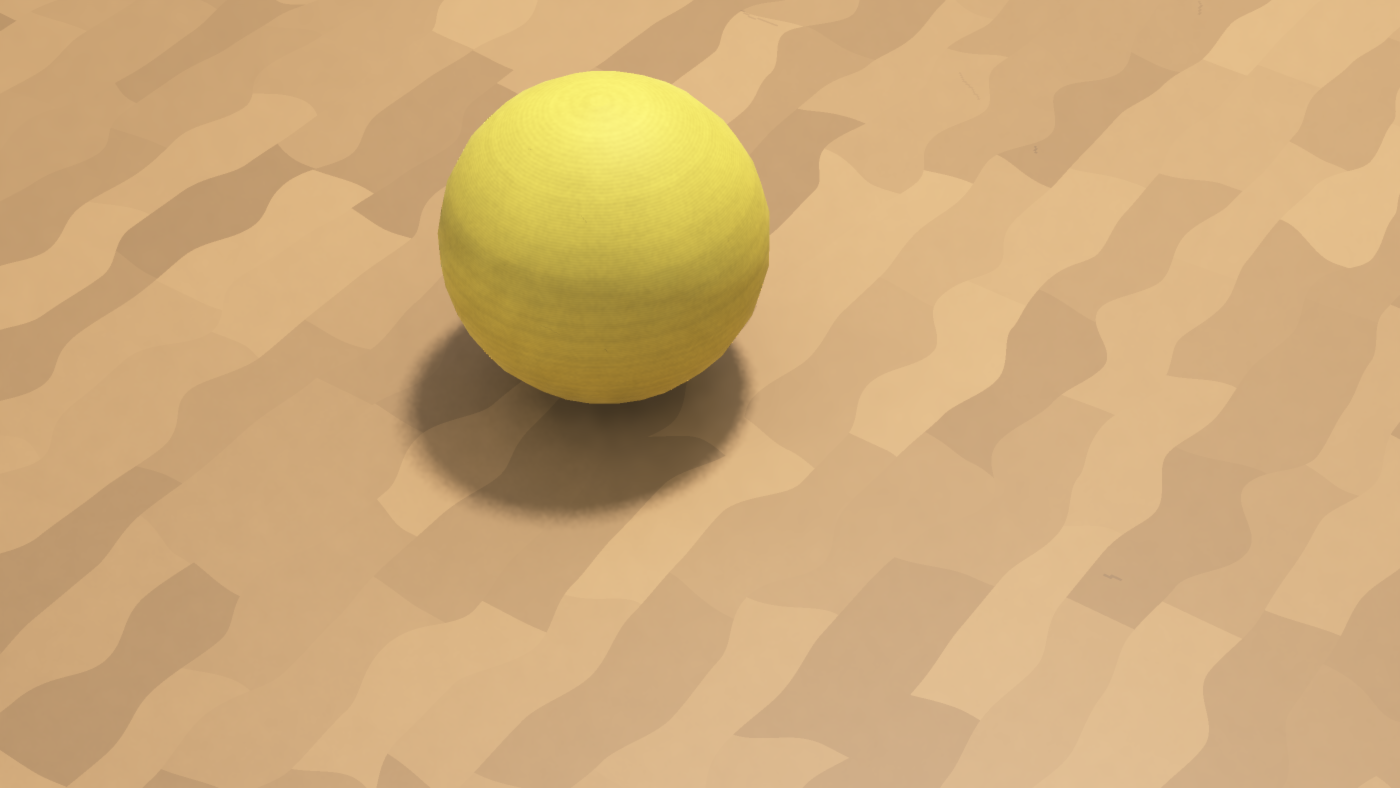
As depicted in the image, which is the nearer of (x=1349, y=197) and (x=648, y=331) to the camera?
(x=648, y=331)

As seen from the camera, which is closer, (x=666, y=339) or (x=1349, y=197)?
(x=666, y=339)

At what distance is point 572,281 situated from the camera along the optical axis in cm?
42.6

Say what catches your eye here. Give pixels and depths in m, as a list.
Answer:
- ball (604, 237): 0.424 m

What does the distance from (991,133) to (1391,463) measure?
0.371 feet

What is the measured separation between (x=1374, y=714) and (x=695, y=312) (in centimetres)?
12.5

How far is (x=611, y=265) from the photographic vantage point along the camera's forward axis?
425 millimetres

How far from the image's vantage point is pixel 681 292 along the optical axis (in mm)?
430

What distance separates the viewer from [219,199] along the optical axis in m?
0.508

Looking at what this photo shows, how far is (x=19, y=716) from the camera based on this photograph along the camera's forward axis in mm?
411

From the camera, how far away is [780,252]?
49.5 centimetres

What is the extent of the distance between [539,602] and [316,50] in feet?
0.546

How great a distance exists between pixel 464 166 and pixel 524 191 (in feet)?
0.057

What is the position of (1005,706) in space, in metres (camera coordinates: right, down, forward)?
(0.047, 0.048, 0.410)

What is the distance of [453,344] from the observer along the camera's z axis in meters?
0.476

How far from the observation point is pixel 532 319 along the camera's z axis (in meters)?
0.431

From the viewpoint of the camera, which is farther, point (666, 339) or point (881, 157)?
point (881, 157)

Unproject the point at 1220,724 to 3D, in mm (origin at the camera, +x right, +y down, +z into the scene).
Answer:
(80, 51, 407)
